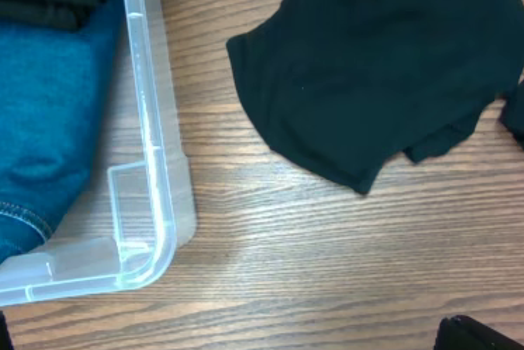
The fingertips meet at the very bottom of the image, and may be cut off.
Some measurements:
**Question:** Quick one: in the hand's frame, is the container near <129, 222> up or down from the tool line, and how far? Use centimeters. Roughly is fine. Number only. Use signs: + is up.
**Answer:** -13

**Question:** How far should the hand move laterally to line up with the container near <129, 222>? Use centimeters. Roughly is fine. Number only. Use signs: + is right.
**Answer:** -8

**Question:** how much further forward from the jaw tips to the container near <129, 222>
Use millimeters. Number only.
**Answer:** 263

